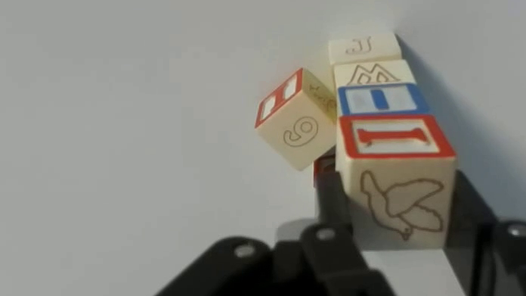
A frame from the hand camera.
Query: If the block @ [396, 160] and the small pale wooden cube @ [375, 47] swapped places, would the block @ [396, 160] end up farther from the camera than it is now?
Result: Yes
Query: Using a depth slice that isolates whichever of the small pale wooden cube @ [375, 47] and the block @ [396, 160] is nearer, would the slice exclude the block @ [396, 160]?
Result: No
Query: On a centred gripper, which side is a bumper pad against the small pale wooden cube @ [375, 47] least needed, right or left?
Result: Left
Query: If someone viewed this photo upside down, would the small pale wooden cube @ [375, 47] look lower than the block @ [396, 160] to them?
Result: Yes
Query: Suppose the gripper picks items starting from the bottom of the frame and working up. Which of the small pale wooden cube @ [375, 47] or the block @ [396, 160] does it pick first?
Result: The block
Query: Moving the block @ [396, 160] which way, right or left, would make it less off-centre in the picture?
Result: Left
